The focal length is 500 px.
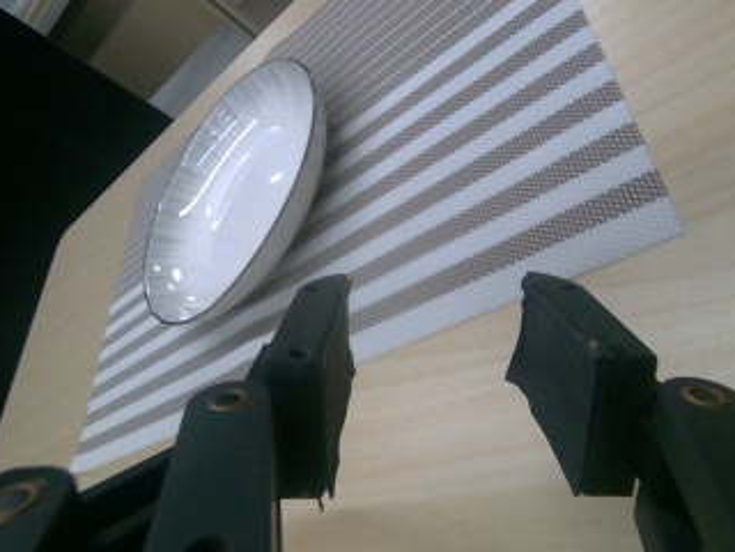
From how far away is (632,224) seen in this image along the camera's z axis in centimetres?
16.5

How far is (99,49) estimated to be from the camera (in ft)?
5.45

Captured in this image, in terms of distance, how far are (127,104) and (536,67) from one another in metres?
1.58

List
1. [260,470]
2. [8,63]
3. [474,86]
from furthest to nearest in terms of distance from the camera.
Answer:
[8,63] → [474,86] → [260,470]

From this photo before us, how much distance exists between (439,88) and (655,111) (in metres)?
0.12

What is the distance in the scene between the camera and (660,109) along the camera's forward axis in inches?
6.75

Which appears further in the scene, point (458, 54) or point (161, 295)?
point (161, 295)

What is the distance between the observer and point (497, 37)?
0.24 metres

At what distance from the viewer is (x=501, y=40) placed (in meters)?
0.24

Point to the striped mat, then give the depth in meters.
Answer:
[501,127], 0.219 meters

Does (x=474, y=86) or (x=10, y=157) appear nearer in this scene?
(x=474, y=86)

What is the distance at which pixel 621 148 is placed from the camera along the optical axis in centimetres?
17.6

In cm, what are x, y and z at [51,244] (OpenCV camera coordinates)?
(-87.4, -8.6, 141.6)

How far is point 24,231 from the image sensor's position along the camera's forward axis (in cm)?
137.7

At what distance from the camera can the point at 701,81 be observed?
6.48 inches

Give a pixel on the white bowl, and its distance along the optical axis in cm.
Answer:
[230,192], 37.5 cm

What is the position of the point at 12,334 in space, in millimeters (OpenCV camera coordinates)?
(-917, 152, 1325)

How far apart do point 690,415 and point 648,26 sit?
18.2 centimetres

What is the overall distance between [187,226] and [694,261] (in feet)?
1.09
